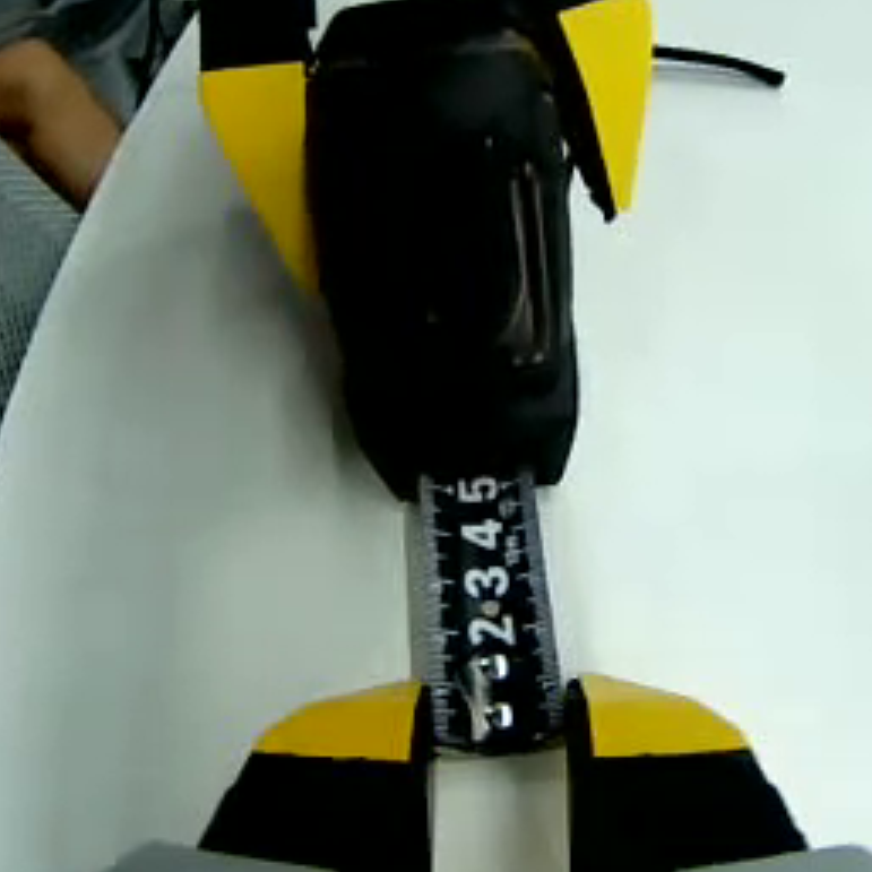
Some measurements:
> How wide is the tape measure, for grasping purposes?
0.023 m
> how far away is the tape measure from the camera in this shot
0.112 m
